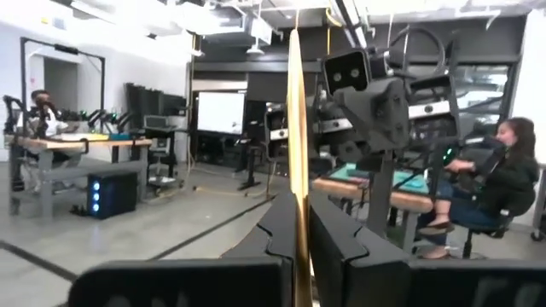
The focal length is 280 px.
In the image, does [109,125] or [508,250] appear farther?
[109,125]

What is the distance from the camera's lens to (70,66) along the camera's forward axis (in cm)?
362.0

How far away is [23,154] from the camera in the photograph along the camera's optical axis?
2.935 m

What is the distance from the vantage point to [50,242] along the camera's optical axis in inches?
96.83

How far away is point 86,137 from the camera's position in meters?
2.937

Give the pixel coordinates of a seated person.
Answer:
(502, 170)

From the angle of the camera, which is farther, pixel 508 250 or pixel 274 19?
pixel 274 19

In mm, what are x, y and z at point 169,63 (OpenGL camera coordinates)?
(-1940, 1690, -5012)

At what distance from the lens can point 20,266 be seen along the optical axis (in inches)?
81.86

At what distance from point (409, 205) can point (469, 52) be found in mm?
3709

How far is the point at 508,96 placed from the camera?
4.047 m

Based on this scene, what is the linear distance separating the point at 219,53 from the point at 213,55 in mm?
137

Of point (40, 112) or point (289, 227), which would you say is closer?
point (289, 227)

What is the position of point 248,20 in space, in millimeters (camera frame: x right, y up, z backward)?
(-452, 2247, -4568)

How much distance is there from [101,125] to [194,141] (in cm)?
230.5

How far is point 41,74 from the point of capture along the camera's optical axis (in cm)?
328.6

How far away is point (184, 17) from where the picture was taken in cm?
424.8

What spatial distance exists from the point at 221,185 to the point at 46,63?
2866 mm
